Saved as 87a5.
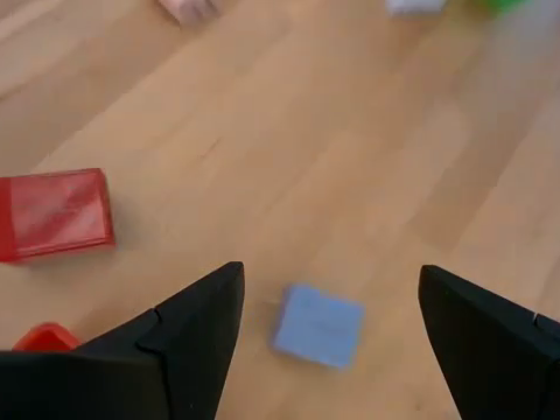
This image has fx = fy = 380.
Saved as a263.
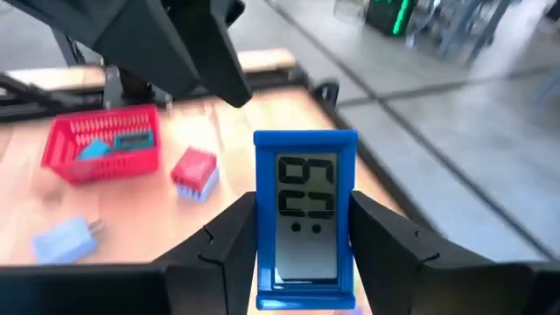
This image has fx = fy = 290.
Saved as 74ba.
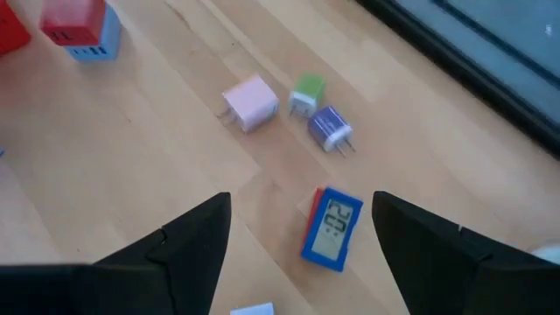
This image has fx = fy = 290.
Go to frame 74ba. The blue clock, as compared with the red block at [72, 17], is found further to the right in the image.
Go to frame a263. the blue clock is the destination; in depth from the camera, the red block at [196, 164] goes closer
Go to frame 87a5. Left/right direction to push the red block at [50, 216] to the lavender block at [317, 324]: right.
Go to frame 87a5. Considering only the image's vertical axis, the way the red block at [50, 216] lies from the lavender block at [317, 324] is up.
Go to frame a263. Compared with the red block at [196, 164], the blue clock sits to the right in the photo.
